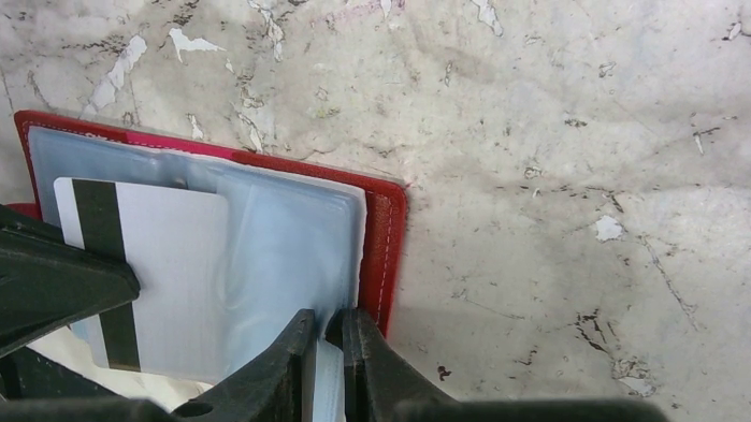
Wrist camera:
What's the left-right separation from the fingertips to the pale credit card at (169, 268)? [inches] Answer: Left by 2.3 inches
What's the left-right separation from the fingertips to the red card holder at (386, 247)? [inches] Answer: Right by 0.7 inches
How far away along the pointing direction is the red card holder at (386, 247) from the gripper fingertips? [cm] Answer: Around 1.0 centimeters
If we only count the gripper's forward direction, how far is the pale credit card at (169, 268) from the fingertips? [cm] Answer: Around 2.2 centimeters
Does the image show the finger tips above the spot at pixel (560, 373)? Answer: Yes
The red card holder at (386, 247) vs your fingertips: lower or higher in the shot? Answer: Higher
